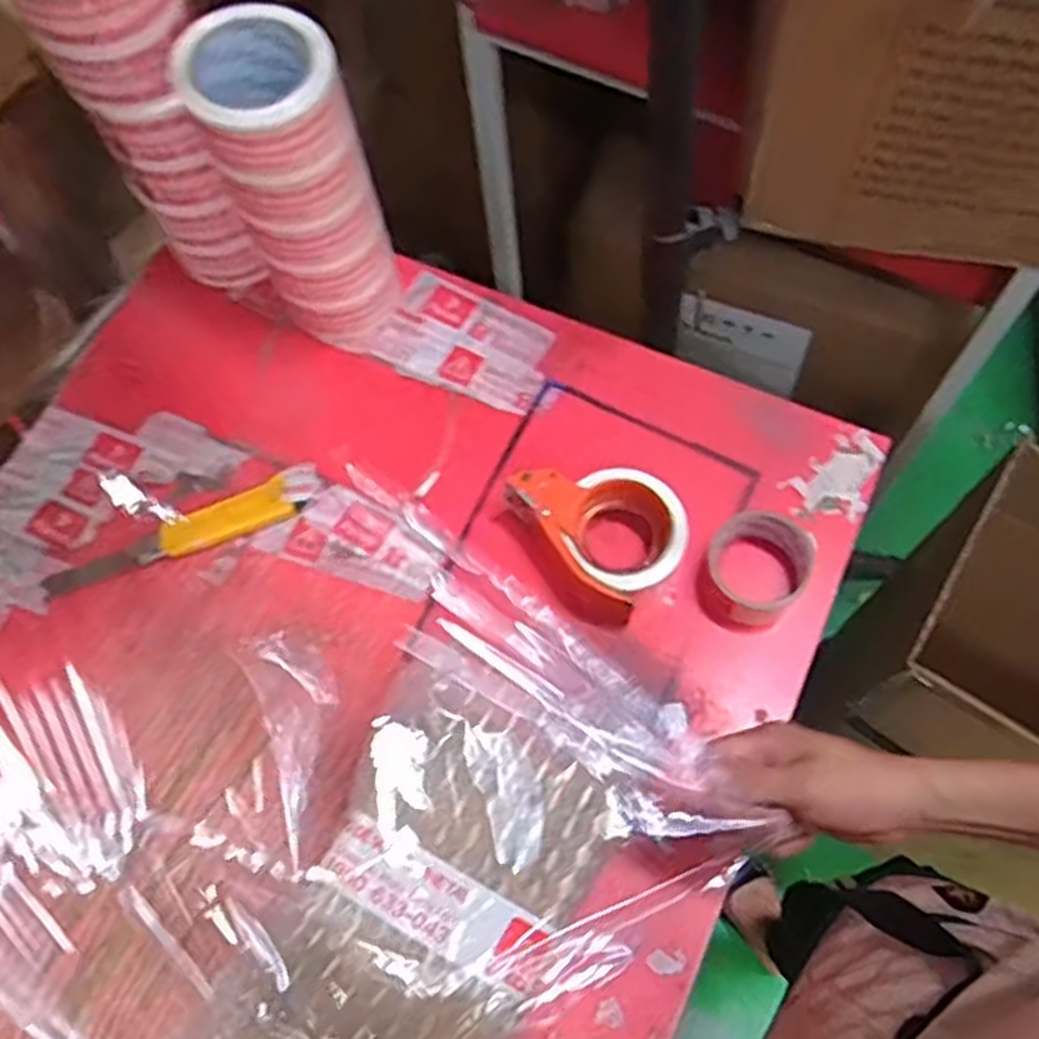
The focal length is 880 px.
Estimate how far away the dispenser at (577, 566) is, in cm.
72.7
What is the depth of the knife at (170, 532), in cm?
73.5
